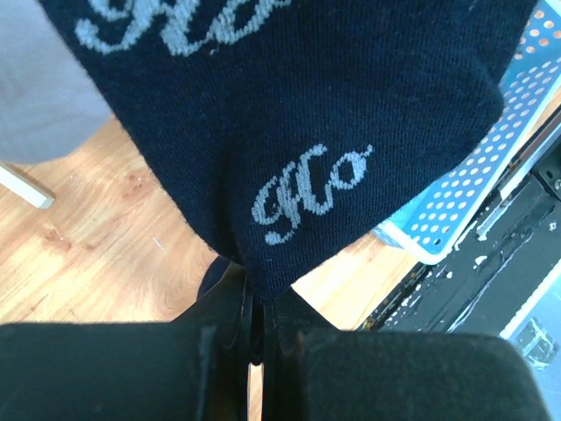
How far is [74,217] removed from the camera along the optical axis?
0.35 m

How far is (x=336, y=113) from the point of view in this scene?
7.8 centimetres

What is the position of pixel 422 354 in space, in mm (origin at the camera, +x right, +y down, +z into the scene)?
(12, 13, 33)

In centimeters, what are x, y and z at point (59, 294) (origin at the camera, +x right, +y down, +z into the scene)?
(-21.1, 8.0, 34.5)

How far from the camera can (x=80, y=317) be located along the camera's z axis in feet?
1.15

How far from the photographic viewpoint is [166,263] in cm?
37.1

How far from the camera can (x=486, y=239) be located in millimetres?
463

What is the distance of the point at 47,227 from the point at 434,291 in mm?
417

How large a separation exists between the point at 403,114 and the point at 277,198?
1.25 inches

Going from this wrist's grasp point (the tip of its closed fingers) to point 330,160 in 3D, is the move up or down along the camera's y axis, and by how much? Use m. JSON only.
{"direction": "up", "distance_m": 0.031}

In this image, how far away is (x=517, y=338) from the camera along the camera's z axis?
1.526ft

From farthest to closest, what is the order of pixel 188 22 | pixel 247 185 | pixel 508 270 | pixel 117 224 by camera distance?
pixel 508 270
pixel 117 224
pixel 247 185
pixel 188 22

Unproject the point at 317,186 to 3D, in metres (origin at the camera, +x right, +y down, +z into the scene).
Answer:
(0.008, -0.005, 0.084)

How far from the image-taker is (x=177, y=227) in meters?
0.38

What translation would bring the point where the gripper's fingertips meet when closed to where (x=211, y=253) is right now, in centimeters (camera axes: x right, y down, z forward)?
(-6.1, 2.3, 23.4)

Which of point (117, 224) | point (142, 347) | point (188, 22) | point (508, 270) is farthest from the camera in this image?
point (508, 270)

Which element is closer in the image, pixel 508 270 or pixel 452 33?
pixel 452 33

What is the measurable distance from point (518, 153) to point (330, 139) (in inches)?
19.58

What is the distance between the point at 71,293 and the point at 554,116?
23.65 inches

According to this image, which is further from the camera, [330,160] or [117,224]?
[117,224]

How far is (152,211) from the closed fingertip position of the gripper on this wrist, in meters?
0.25

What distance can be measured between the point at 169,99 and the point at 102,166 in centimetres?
32.5

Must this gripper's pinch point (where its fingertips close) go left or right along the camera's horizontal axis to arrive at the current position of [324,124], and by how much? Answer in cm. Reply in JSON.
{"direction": "right", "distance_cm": 1.8}

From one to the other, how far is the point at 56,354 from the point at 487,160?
0.43 metres

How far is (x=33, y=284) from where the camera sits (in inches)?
13.39

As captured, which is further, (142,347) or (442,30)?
(442,30)

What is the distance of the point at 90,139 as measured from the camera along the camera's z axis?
357 millimetres
